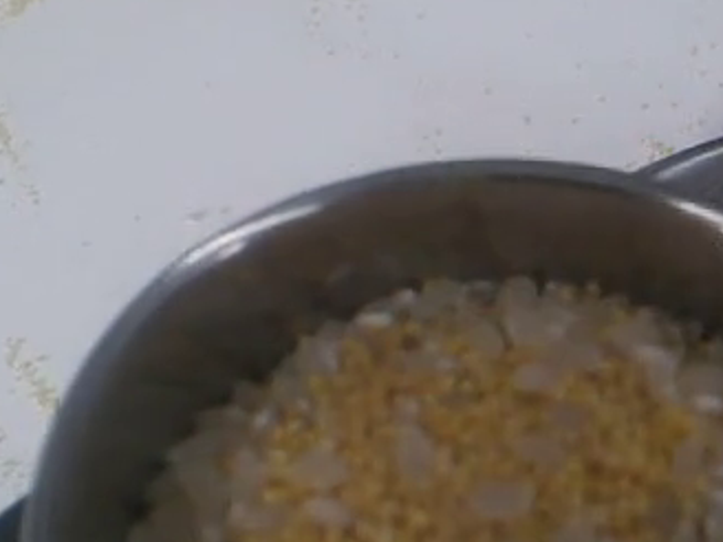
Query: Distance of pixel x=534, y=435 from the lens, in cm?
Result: 9 cm
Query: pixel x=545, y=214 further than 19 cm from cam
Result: no
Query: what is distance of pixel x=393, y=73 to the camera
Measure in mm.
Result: 339 mm
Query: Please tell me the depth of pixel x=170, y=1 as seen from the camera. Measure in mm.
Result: 388 mm
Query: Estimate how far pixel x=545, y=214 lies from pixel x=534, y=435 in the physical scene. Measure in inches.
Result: 1 in
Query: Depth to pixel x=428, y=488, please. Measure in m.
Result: 0.09 m
